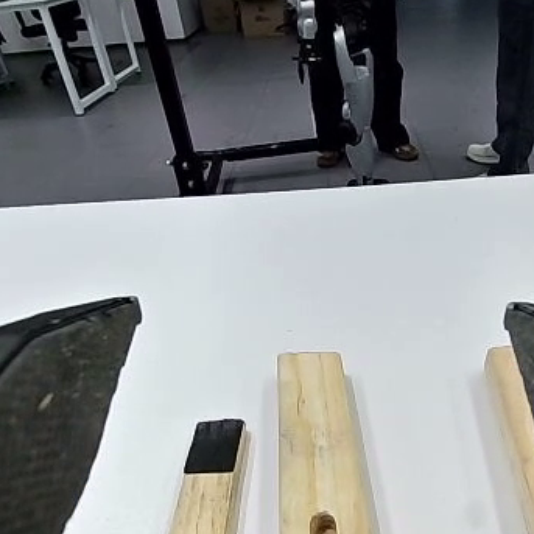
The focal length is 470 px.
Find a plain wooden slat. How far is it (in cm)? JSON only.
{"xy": [318, 449], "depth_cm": 20.8}
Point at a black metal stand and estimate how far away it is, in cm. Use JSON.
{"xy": [196, 168], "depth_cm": 174.9}
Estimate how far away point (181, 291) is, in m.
0.352
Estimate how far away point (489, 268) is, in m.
0.348
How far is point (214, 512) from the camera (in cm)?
19.9
